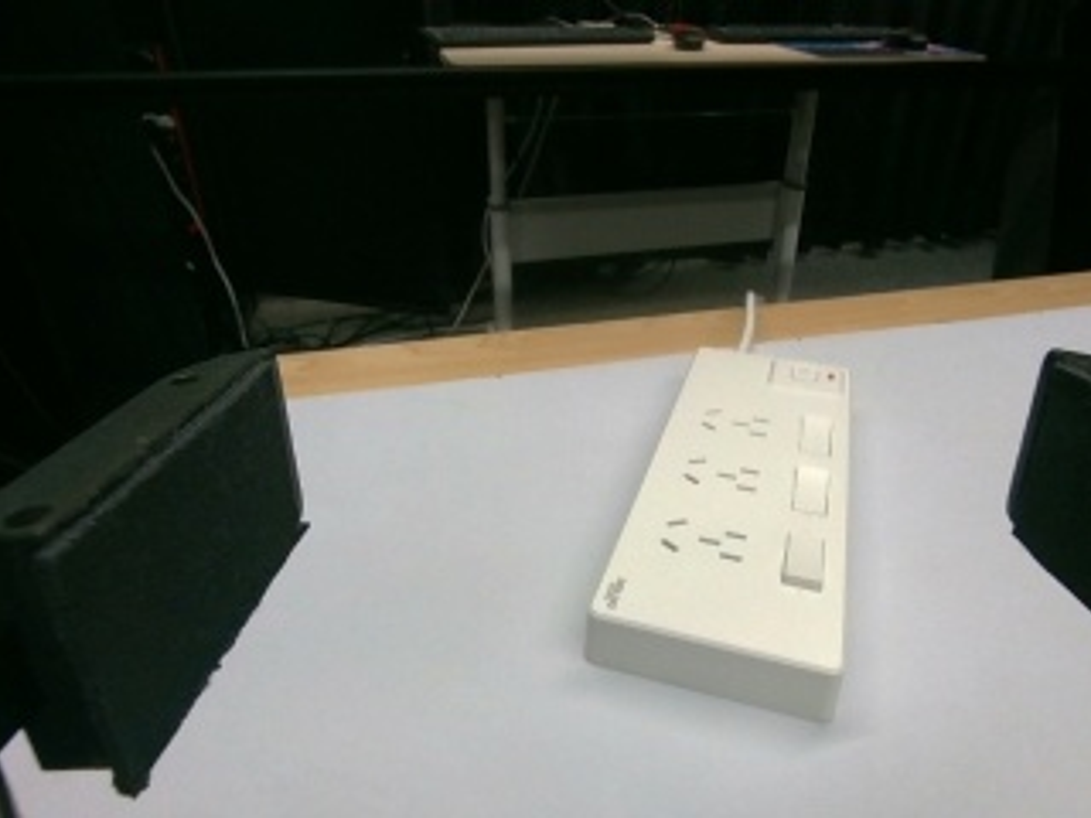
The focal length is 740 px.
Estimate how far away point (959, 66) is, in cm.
126.3
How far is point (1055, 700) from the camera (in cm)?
25.4
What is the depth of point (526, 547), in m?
0.32
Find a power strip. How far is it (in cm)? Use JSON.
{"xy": [717, 604], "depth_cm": 25.9}
